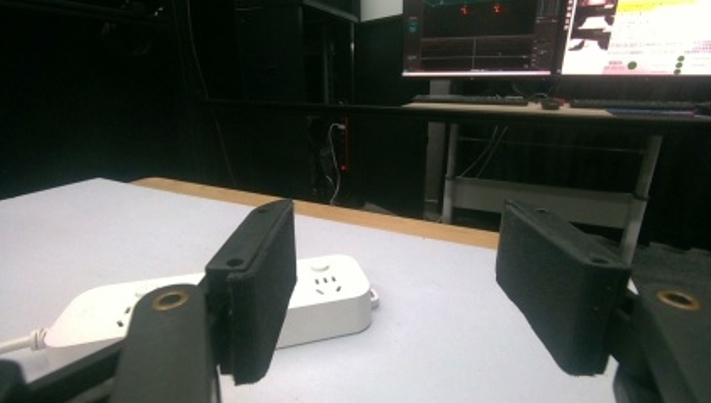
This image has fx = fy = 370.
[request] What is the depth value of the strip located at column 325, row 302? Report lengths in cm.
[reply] 25.8 centimeters, roughly.
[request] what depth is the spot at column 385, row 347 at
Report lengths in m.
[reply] The spot at column 385, row 347 sits about 0.259 meters away.
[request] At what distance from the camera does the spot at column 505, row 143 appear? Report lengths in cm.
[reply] Depth: 199.6 centimeters.
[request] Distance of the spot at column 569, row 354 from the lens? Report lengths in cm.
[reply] I'd estimate 7.1 centimeters.
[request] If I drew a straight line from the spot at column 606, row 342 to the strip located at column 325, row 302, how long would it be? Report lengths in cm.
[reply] The distance is about 20.5 centimeters.
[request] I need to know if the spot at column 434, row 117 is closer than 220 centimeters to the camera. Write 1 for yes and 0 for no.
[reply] 1
